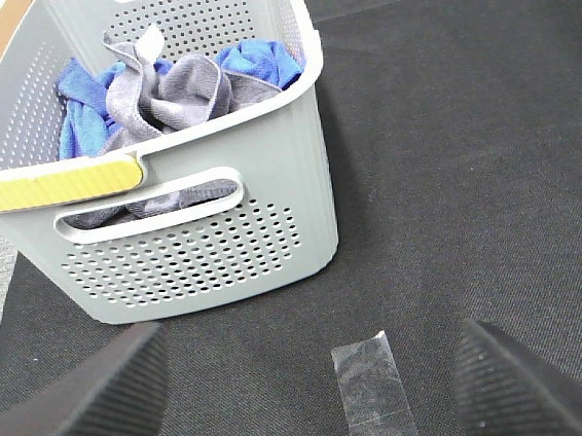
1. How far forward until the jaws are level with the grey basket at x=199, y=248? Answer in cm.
23.4
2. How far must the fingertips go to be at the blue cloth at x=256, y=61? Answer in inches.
17.4
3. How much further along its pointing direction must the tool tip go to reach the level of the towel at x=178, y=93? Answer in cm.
39.9
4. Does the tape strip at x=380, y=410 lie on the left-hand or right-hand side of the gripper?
right
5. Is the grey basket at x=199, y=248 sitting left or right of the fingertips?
left
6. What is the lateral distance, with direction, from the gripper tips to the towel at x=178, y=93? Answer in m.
left: 0.121
